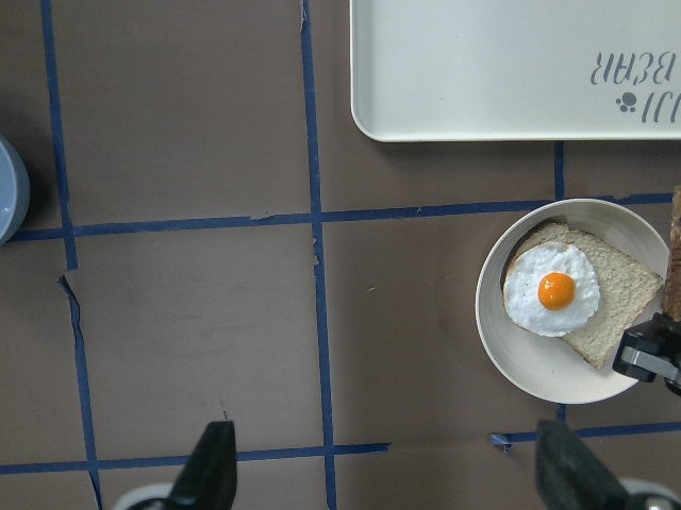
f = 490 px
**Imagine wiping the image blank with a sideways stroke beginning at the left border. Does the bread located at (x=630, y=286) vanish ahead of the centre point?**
No.

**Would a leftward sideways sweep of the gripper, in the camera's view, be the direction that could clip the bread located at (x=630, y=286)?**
No.

